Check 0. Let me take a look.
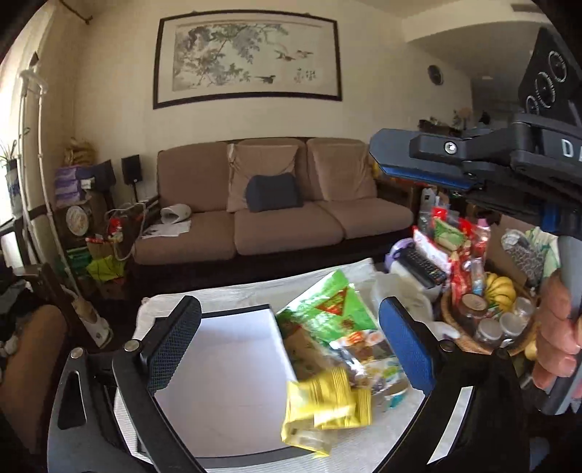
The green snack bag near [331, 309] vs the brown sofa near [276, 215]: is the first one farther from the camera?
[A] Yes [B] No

[B]

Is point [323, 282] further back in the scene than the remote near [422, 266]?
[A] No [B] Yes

[A]

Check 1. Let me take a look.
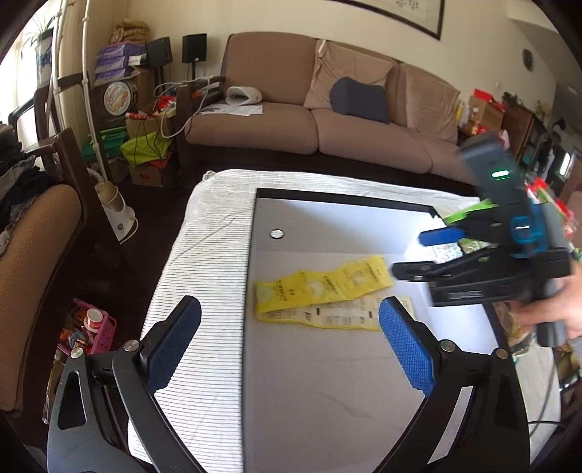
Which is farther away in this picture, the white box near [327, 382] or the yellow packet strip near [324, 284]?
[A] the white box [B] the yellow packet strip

[B]

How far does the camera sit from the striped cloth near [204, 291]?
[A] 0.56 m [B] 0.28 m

[B]

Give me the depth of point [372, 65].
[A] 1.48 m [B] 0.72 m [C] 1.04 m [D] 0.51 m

[C]

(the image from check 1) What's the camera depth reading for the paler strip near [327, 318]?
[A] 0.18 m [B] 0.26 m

[B]

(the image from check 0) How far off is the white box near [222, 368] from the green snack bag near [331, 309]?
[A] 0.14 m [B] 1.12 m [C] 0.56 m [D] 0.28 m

[D]

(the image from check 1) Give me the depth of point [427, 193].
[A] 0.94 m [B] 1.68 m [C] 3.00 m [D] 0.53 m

[D]

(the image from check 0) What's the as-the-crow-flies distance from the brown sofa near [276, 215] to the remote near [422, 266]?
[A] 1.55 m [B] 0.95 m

[B]

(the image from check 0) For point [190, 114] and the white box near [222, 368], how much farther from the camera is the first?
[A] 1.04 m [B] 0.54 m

[A]

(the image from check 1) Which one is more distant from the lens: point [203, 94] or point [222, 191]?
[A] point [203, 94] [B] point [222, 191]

[A]

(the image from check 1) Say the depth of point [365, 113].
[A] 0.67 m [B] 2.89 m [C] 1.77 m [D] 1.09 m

[D]

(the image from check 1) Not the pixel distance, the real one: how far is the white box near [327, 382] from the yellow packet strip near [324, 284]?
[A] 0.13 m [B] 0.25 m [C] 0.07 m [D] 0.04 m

[A]

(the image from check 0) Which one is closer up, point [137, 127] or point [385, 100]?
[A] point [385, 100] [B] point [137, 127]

[B]

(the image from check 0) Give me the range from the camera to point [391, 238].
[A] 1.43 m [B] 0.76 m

[A]

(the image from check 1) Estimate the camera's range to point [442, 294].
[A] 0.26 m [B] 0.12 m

[B]

